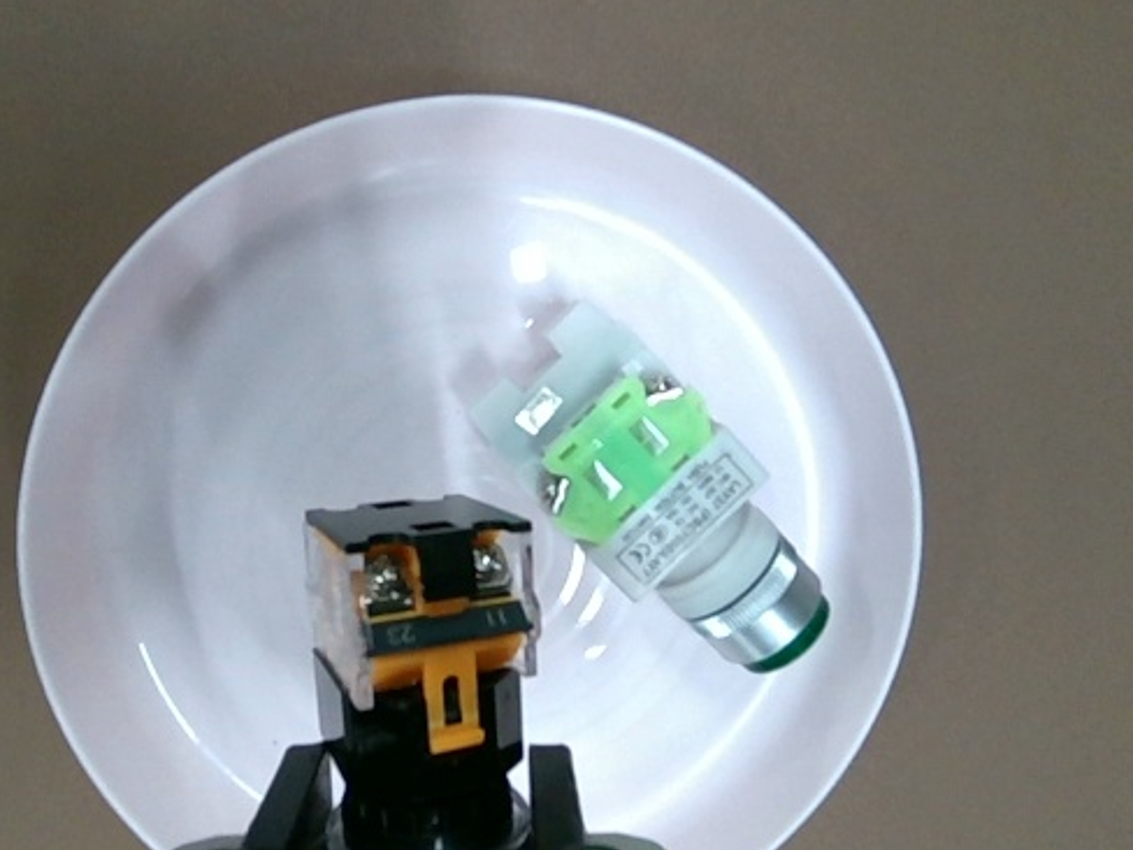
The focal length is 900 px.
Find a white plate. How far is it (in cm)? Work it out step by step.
Pixel: (286, 347)
Opposite edges: (28, 452), (920, 517)
Apparent span = √((920 − 28)² + (517 − 452)²) = 894 px
Physical span ≈ 18.0 cm
Distance from the camera = focal length × physical span / apparent span = 900 × 18.0 / 894 = 18.1 cm
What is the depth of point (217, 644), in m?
0.197
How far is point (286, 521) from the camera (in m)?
0.194
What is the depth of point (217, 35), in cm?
17.8
